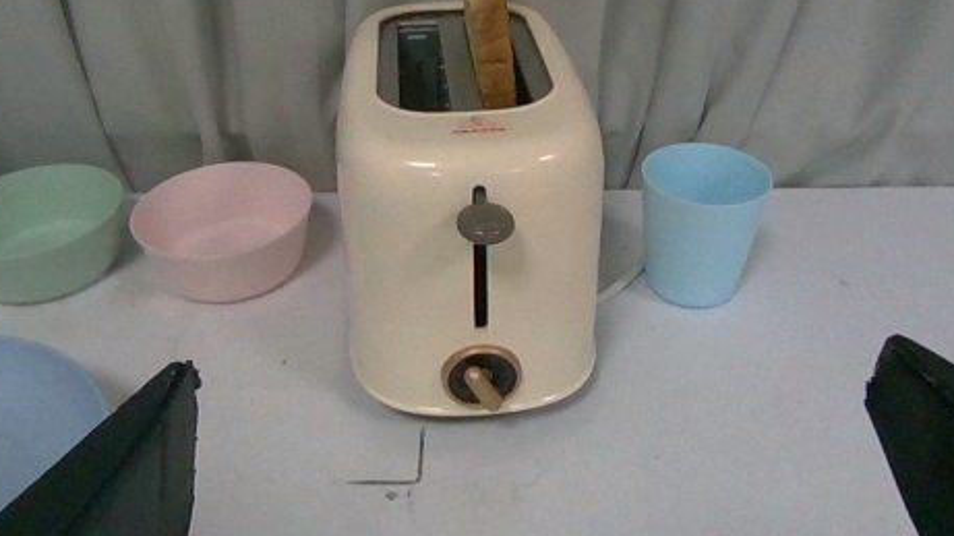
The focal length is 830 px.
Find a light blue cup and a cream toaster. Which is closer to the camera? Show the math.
Light blue cup: pixel (710, 245), depth ≈ 47.8 cm
Cream toaster: pixel (470, 203), depth ≈ 35.5 cm
Depths: 35.5 < 47.8
Answer: cream toaster
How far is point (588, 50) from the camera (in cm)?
53.5
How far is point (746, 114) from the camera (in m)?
0.571
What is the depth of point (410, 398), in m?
0.411
